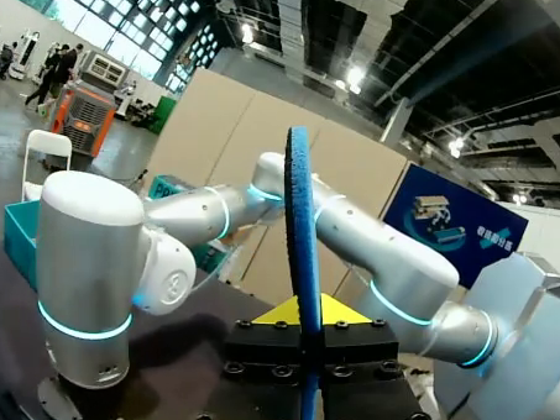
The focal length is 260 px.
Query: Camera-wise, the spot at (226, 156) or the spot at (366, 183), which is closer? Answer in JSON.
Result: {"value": "spot at (366, 183)"}
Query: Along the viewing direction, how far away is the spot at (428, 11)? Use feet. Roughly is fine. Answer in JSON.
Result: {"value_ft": 12}
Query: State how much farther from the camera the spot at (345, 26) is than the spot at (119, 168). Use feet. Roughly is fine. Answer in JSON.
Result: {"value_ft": 5}
